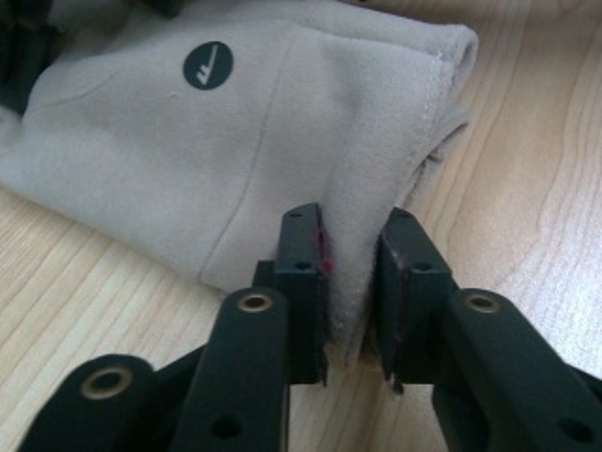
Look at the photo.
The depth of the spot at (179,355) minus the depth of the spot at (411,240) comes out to 0.026 metres.
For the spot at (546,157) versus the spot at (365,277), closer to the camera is the spot at (365,277).
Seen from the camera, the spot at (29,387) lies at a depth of 0.116 metres.
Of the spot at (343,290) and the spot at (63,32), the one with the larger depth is the spot at (63,32).
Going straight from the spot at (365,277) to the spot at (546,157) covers 0.075 metres.
